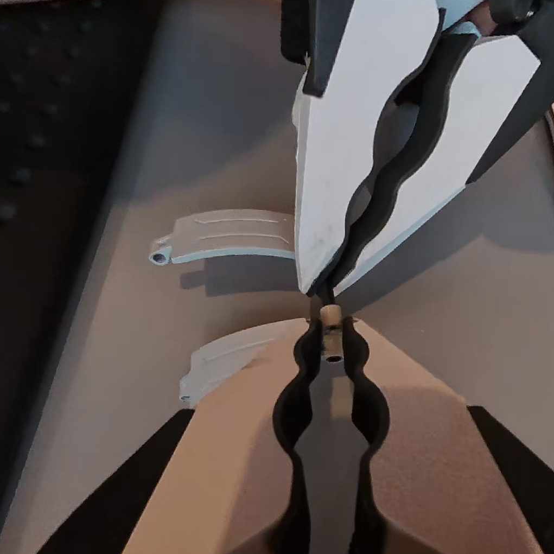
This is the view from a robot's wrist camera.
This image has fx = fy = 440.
Depth estimate for the spot at pixel x=507, y=383, please. Give it in cm. Answer in JSON. Answer: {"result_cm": 17.3}
Give me the direct distance from the spot at pixel x=75, y=278 to the spot at pixel x=507, y=383. Give it in cm. Answer in JSON. Answer: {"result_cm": 19.9}
What is the distance between the camera and the spot at pixel x=75, y=278 in cm? Answer in JSON. Answer: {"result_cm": 21.6}
I need to know which is nearer the camera, the spot at pixel x=539, y=197 or the spot at pixel x=539, y=97. Answer in JSON. Answer: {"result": "spot at pixel x=539, y=97"}
So how far is the spot at pixel x=539, y=197 from the spot at pixel x=235, y=26 in cm? Answer in JSON. Answer: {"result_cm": 22.1}
Give me the range from the camera to the spot at pixel x=235, y=26. Give it in cm. Answer in JSON. Answer: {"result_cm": 32.6}
